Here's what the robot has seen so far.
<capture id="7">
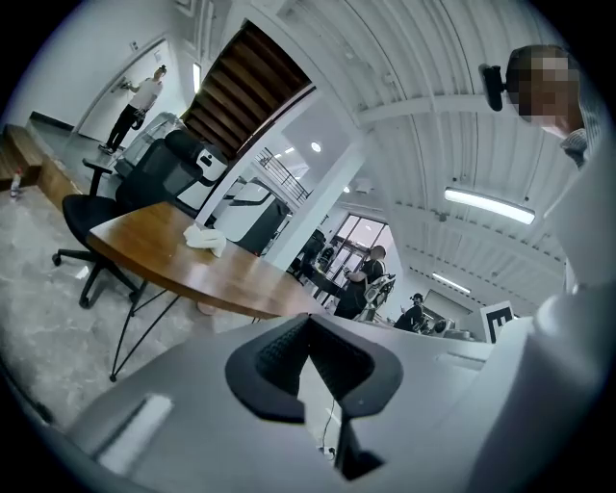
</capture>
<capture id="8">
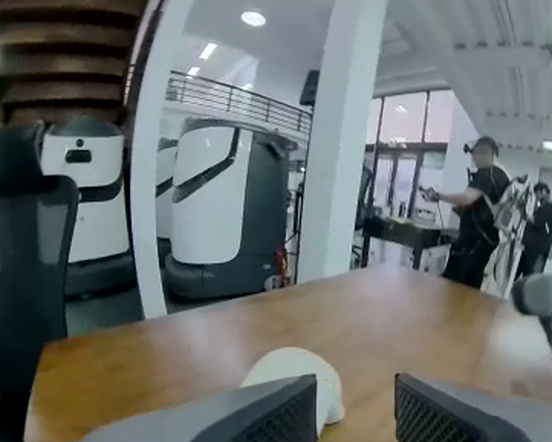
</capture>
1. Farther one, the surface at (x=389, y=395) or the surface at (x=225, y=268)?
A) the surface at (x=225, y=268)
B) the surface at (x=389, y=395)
A
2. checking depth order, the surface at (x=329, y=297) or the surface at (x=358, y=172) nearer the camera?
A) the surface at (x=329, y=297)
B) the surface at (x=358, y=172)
A
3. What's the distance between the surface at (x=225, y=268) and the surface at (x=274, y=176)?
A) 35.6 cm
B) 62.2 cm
B
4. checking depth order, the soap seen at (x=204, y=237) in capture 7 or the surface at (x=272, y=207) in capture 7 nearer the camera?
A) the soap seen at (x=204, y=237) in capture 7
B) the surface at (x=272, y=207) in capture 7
A
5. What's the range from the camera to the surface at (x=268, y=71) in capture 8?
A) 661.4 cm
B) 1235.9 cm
A
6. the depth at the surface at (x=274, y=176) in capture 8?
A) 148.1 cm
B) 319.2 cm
A
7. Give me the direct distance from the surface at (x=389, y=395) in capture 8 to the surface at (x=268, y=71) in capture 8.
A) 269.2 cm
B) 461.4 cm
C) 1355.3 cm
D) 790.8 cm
D
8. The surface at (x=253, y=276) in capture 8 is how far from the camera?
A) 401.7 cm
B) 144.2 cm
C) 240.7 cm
B
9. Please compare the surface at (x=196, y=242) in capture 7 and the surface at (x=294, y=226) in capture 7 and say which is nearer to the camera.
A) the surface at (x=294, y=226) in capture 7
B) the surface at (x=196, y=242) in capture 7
B
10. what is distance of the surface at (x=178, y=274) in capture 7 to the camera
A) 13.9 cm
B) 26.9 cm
B
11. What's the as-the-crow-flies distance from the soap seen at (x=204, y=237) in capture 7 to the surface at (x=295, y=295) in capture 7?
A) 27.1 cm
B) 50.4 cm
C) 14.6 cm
B
